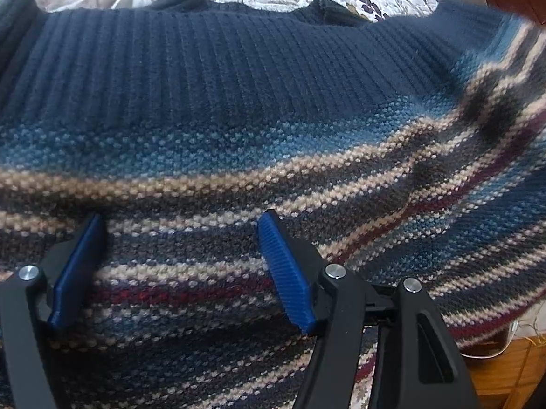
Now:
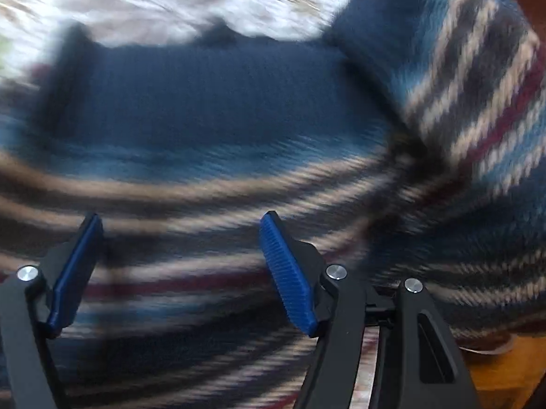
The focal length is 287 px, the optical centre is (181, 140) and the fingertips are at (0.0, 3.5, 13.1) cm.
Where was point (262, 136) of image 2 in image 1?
[246, 120]
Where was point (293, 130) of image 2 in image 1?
[282, 114]
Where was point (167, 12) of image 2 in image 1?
out of view
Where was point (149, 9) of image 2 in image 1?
out of view
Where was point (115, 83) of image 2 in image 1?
[61, 55]
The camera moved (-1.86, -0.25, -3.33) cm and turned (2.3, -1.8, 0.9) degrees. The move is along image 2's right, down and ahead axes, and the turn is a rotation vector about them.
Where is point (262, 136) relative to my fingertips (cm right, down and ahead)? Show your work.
In image 1: (246, 120)
Lens distortion: too large to triangulate
Depth by eye ≈ 14.9 cm
Right of the camera = (x − centre x) × depth / focal length = (262 − 181) × 14.9 / 287 = 4.2 cm
Down from the camera = (y − centre y) × depth / focal length = (136 − 140) × 14.9 / 287 = -0.2 cm
Offset = (right, down, depth) − fingertips = (4.2, -0.2, 14.9) − (0.0, 3.5, 13.1) = (4.2, -3.7, 1.8) cm
Is that point where the fingertips would close? no
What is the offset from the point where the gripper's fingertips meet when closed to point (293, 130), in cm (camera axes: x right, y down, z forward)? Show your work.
In image 1: (282, 114)
Lens distortion: too large to triangulate
Depth by eye ≈ 15.3 cm
Right of the camera ≈ 6.3 cm
Down from the camera ≈ -0.5 cm
Offset = (right, down, depth) − fingertips = (6.3, -0.5, 15.3) − (0.0, 3.5, 13.1) = (6.3, -4.0, 2.2) cm
Is that point where the fingertips would close? no
